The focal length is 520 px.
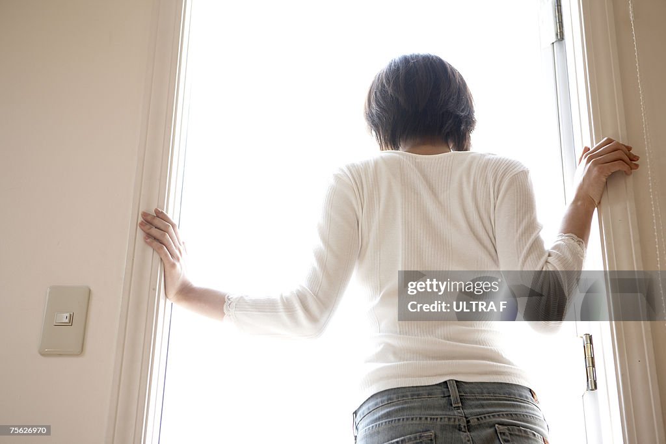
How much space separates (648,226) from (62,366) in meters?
1.27

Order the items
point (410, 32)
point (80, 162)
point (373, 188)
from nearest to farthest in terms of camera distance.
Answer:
point (373, 188)
point (80, 162)
point (410, 32)

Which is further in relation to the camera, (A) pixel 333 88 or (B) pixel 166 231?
(A) pixel 333 88

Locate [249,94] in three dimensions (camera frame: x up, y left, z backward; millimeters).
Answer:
(339, 222, -1385)

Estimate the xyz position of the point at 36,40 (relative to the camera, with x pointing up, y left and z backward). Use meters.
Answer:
(0.44, 0.73, -1.27)

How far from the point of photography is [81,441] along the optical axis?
1.05m

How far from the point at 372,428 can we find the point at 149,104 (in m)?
0.86

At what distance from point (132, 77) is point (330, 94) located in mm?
494

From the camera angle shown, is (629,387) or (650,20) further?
(650,20)

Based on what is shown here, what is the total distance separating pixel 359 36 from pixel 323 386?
922 millimetres

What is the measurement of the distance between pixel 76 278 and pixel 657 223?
125cm

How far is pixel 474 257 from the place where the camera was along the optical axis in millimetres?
923

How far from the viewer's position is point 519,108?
1.34 metres

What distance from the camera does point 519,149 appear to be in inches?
52.1

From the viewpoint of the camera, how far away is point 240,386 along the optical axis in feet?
3.97

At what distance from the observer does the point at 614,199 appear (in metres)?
1.11

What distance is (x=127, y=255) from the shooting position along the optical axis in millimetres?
1123

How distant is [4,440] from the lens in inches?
41.6

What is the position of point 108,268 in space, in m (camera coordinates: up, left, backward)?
(-0.10, 0.49, -1.13)

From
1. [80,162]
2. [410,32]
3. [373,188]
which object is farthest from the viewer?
[410,32]

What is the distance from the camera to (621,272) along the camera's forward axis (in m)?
1.07

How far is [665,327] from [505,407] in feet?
1.58

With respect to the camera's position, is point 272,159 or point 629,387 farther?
point 272,159
